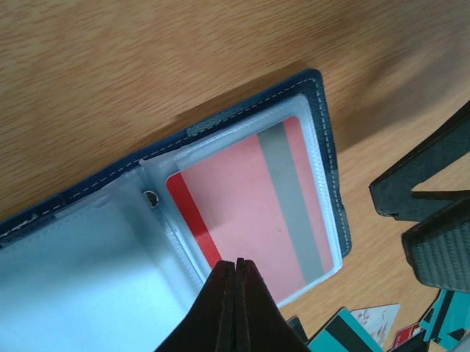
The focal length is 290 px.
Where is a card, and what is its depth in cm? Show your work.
Position in the image: (376, 319)
Edges: (365, 330), (394, 304)
Apparent size = sqrt((394 - 365)**2 + (330 - 304)**2) = 39 px
Real size ~ 2.9 cm
Distance from the camera = focal length * real size / apparent size = 290 * 2.9 / 39 = 21.6 cm
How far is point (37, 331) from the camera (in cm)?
9.2
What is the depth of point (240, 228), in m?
0.114
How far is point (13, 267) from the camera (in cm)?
8.4
